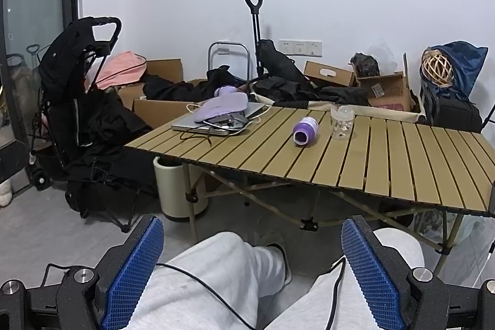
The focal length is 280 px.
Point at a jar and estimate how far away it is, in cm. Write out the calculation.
Pixel: (340, 123)
Opposite edges: (342, 106), (342, 139)
Span in pixels = 139 - 106 = 33 px
Physical span ≈ 9.6 cm
Depth = focal length × physical span / span in pixels = 280 × 9.6 / 33 = 81.5 cm
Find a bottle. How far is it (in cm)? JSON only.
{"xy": [304, 131], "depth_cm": 75.4}
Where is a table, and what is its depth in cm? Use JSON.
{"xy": [395, 160], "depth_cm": 66.3}
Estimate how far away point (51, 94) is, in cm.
100.3
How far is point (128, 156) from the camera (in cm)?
116.1
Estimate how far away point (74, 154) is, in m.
1.16
